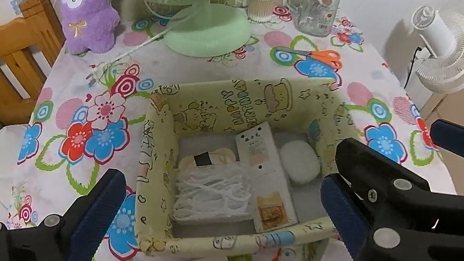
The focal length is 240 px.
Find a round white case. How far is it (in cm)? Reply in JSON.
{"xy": [299, 161], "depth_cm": 25.3}
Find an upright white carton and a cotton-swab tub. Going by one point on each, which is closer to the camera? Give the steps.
Upright white carton: at (265, 173), depth: about 23.8 cm
Cotton-swab tub: at (261, 1), depth: about 43.8 cm
Comparison: 23.8 < 43.8
Answer: upright white carton
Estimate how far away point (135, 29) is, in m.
0.475
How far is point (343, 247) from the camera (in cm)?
18.7
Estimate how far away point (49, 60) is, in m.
0.486
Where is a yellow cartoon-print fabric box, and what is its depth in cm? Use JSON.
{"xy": [238, 240], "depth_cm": 14.2}
